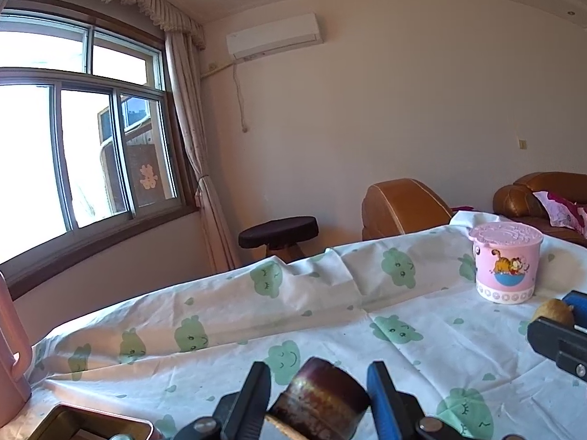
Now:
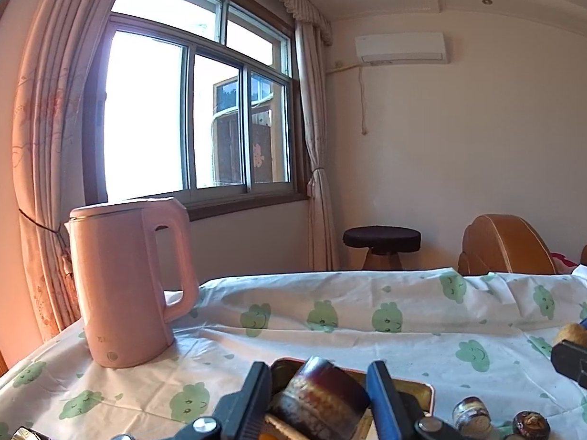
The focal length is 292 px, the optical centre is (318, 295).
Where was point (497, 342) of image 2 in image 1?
[322, 336]
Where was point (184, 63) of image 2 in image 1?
[52, 103]
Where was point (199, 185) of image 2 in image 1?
[81, 224]
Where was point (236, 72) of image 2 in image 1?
[106, 98]
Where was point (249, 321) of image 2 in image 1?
[74, 365]
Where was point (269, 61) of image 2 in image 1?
[143, 78]
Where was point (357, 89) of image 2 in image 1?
[233, 88]
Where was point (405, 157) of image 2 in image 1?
[290, 145]
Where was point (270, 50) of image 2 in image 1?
[144, 67]
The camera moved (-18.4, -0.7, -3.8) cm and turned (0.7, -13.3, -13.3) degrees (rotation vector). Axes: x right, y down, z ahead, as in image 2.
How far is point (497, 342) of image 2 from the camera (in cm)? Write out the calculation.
Same point in image 1: (322, 336)
Lens distortion: too large to triangulate
Estimated depth ≈ 34.6 cm
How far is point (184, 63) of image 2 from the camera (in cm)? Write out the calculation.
Same point in image 1: (52, 103)
Lens distortion: too large to triangulate
Estimated depth ≈ 104.8 cm
